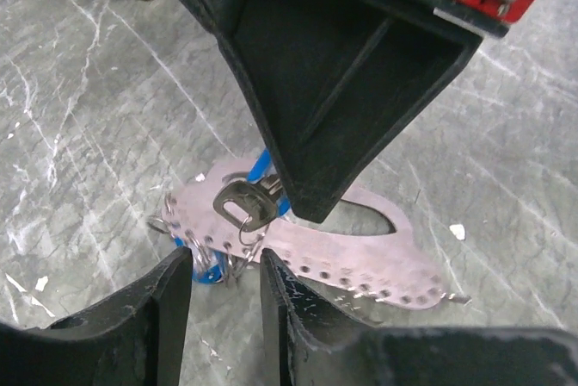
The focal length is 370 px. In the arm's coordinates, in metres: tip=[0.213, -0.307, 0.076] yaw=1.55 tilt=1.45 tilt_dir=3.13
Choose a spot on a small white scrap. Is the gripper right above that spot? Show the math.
Small white scrap: at (458, 228)
Spot straight below the gripper: (232, 302)
Gap right in the picture ≈ 0.133 m
Gap up in the picture ≈ 0.044 m
Picture right, in the arm's axes = (cos(yaw), sin(yaw)) = (cos(1.55), sin(1.55)) = (0.021, 1.000)
Picture up, in the arm's axes = (-sin(yaw), cos(yaw)) = (-1.000, 0.021)
Move = gap right × picture right + gap up × picture up = 0.133 × (0.021, 1.000) + 0.044 × (-1.000, 0.021) = (-0.041, 0.134) m
Target = tip + move = (0.213, -0.307) + (-0.041, 0.134) = (0.172, -0.173) m
Length of the move = √((-0.041)² + 0.134²) = 0.140 m
Lined up (within 0.02 m)? 0.140 ≥ 0.02, so no
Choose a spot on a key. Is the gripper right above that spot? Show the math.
Key: at (255, 197)
Spot straight below the gripper: (232, 302)
Gap right in the picture ≈ 0.013 m
Gap up in the picture ≈ 0.018 m
Picture right, in the arm's axes = (cos(yaw), sin(yaw)) = (cos(1.55), sin(1.55)) = (0.021, 1.000)
Picture up, in the arm's axes = (-sin(yaw), cos(yaw)) = (-1.000, 0.021)
Move = gap right × picture right + gap up × picture up = 0.013 × (0.021, 1.000) + 0.018 × (-1.000, 0.021) = (-0.018, 0.013) m
Target = tip + move = (0.213, -0.307) + (-0.018, 0.013) = (0.195, -0.294) m
Length of the move = √((-0.018)² + 0.013²) = 0.022 m
Lined up (within 0.02 m)? 0.022 ≥ 0.02, so no
